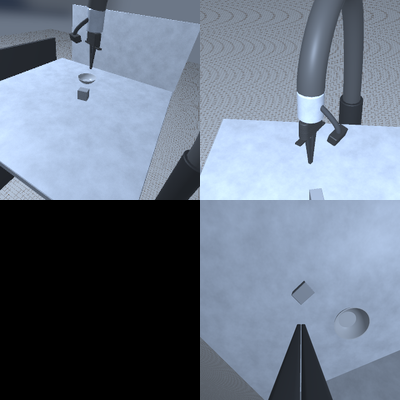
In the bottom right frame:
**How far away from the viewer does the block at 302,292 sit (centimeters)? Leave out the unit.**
22.8

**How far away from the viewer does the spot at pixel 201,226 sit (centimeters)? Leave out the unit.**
23.1

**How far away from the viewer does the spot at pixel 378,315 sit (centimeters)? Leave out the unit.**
30.3

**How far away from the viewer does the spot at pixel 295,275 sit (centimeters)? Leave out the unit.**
26.6

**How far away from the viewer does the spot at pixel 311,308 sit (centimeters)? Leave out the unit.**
29.4

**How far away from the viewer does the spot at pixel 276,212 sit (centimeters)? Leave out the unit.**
22.6

